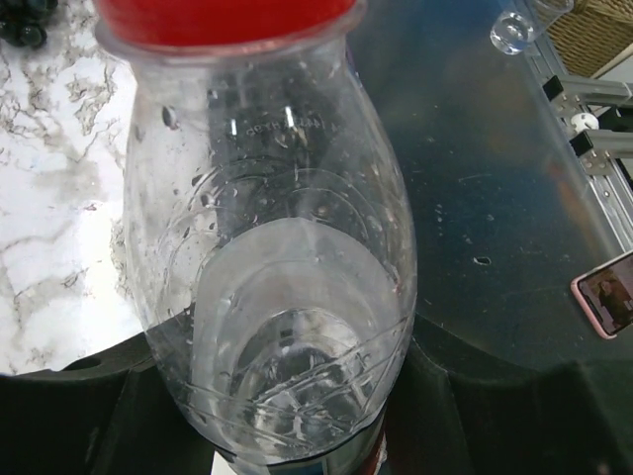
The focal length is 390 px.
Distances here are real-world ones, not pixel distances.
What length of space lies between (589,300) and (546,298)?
0.06 metres

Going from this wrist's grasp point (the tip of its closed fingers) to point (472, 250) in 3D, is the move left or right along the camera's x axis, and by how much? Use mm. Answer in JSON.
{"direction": "right", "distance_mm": 188}

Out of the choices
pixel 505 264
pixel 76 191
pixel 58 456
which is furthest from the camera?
pixel 505 264

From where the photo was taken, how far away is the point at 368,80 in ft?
1.71

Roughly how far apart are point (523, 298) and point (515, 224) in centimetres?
10.1

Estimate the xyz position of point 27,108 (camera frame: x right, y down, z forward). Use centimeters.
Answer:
(-27.8, -12.7, 36.4)

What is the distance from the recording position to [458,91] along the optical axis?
0.57 m

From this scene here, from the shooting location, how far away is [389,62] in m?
0.55

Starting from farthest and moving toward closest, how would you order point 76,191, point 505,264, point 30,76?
point 505,264 > point 30,76 > point 76,191

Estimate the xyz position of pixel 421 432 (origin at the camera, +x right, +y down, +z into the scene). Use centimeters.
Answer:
(2.0, 3.6, 7.3)

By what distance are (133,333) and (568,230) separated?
1.778ft

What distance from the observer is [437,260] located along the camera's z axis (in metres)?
0.44

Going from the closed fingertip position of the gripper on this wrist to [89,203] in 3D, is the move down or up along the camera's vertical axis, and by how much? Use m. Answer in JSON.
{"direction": "up", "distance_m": 0.054}

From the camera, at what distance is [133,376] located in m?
0.07

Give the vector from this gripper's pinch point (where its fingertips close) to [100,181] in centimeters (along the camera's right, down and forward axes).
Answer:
(-19.7, -7.5, 20.9)

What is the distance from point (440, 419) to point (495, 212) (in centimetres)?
48.6

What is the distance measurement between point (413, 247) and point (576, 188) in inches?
12.41

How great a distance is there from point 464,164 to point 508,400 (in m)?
0.51

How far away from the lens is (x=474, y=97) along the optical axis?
575 millimetres

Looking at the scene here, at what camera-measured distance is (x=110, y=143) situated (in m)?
0.38

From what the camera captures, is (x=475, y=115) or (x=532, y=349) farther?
(x=475, y=115)

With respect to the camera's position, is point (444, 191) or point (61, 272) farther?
point (444, 191)

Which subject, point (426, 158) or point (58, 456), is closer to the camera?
point (58, 456)

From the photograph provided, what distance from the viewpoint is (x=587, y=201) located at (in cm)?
56.0

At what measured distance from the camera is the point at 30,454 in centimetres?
4.7

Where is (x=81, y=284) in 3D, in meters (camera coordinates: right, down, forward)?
(-0.197, 0.035, 0.319)

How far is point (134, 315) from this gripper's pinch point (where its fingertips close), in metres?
0.23
